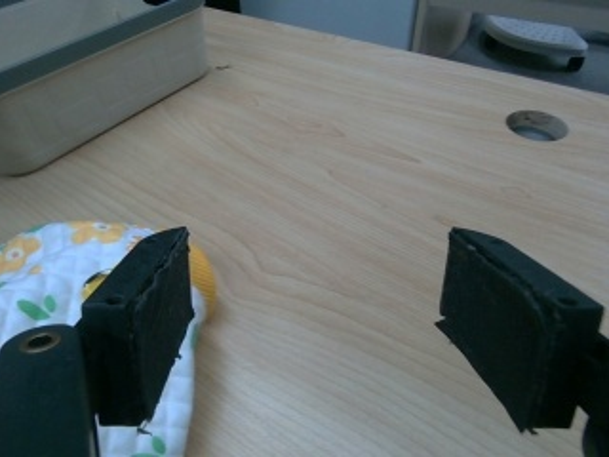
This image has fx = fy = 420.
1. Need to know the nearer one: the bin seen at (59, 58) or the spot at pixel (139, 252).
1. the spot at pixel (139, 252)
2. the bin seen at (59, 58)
1
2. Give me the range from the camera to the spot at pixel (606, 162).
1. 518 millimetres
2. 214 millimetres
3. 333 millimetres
3
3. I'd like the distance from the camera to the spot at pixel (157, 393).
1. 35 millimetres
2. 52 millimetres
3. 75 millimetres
3
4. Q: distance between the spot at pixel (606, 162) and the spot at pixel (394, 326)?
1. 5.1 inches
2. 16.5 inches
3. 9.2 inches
3
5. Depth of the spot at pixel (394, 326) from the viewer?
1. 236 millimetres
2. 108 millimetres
1
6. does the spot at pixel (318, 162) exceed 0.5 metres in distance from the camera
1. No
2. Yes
1
